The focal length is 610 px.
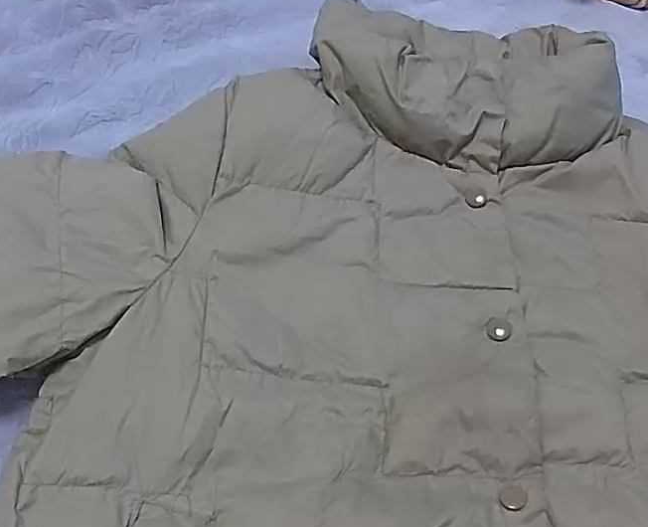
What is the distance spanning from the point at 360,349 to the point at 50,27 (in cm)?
43.0

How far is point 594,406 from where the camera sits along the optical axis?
32.6 centimetres

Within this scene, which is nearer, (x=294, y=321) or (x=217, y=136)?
(x=294, y=321)

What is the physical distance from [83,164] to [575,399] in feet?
1.148

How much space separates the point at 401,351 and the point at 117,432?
163 millimetres

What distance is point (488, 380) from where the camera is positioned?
0.329m

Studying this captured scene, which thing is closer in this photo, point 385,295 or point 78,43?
point 385,295

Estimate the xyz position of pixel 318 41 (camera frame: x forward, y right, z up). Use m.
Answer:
(0.442, -0.002, 0.167)

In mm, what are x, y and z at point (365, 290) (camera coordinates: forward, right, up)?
(370, 25, -16)

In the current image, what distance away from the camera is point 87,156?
0.430 meters

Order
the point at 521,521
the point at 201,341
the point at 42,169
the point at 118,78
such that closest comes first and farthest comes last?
1. the point at 521,521
2. the point at 201,341
3. the point at 42,169
4. the point at 118,78

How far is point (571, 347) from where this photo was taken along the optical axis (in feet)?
1.157

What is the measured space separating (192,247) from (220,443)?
12.7 centimetres

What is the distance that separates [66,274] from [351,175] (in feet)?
0.641

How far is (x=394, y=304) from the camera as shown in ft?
1.202

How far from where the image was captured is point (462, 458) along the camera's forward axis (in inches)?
12.02

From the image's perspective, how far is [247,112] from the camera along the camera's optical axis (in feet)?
1.360

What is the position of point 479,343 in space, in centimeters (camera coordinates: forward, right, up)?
(34.9, 9.1, -4.5)

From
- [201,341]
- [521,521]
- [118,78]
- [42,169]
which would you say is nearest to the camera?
[521,521]

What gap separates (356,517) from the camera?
0.277 meters

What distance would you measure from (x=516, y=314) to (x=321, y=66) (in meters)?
0.225

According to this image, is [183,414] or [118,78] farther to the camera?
[118,78]

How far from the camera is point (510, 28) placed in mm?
565
